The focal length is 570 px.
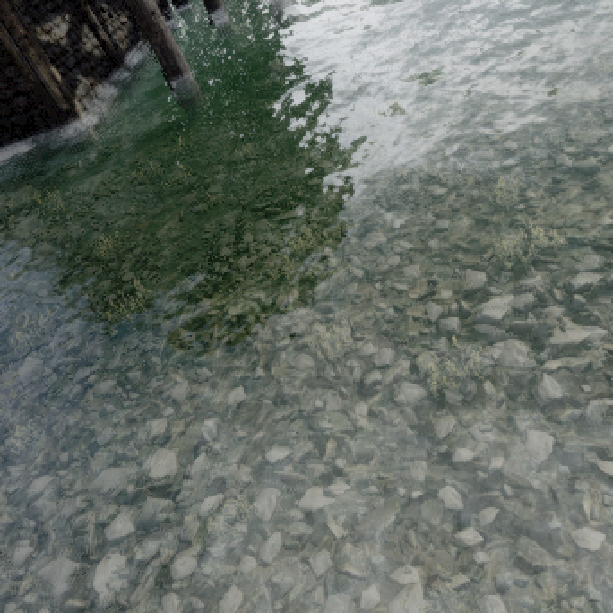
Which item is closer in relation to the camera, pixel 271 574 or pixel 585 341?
pixel 271 574

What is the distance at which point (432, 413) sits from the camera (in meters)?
3.98

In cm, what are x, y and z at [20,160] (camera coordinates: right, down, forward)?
(-553, -288, 1094)

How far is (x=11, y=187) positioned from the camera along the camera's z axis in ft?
32.9

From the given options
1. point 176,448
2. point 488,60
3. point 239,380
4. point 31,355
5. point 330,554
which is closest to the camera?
point 330,554

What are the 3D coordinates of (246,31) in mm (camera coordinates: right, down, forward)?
(-1511, -6952, 13570)

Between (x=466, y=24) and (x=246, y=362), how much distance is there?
733 centimetres

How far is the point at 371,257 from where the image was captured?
17.7 feet

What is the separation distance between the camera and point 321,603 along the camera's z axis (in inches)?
134

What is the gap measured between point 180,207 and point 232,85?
446 centimetres

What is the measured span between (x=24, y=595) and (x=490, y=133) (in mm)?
5812

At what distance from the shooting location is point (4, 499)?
475 centimetres

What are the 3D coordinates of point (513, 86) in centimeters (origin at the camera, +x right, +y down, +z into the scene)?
(263, -279, 685)

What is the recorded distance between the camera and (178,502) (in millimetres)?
4190

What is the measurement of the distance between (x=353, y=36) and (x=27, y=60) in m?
6.02

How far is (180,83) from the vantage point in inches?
400

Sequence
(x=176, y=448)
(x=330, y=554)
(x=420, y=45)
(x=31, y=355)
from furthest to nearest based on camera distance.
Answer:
(x=420, y=45) → (x=31, y=355) → (x=176, y=448) → (x=330, y=554)

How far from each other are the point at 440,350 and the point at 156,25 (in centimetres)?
826

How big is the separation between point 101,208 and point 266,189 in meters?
2.72

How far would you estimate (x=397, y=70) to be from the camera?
8538mm

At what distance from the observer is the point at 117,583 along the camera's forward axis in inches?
154

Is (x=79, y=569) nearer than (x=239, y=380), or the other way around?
(x=79, y=569)

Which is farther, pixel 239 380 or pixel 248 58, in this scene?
pixel 248 58
